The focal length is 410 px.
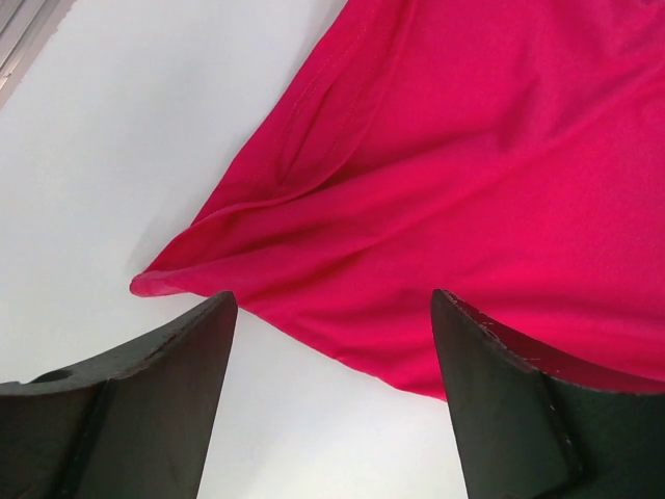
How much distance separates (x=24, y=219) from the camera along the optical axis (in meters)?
0.258

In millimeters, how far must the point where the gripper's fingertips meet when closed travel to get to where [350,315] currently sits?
116

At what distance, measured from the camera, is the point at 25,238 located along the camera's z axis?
258 millimetres

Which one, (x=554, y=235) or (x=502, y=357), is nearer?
(x=502, y=357)

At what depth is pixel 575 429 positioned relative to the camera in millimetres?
60

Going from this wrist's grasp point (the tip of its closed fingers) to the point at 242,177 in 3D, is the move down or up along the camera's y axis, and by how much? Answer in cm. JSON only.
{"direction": "up", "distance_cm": 5.9}

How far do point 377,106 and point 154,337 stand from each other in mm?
213

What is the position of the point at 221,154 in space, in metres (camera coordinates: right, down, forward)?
(-0.075, -0.057, 0.265)

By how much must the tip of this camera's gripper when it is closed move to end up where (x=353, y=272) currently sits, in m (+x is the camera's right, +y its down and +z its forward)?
(0.012, 0.001, 0.111)

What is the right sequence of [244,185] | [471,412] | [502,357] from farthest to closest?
[244,185]
[471,412]
[502,357]

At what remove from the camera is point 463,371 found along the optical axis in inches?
4.47

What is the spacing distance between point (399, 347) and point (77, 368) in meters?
0.209

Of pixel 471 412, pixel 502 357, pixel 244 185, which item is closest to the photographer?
pixel 502 357

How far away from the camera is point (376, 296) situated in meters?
0.262

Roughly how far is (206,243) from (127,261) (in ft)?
0.185

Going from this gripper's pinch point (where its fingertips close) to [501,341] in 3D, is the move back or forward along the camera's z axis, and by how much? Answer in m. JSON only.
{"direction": "back", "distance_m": 0.055}

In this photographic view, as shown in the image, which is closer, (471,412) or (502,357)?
(502,357)

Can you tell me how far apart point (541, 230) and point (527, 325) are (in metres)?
0.063

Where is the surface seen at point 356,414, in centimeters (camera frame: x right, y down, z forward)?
(1.3, 11.3, 26.5)

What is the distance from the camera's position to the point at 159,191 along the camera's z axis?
0.864 feet

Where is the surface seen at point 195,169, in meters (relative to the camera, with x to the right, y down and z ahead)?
(-0.092, -0.047, 0.264)

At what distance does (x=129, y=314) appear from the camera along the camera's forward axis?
26.3 centimetres

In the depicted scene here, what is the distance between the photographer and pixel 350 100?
26.2cm

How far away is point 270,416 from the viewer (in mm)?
263

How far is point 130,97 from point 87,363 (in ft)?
0.749

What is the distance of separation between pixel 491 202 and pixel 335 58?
135 mm

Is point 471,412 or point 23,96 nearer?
point 471,412
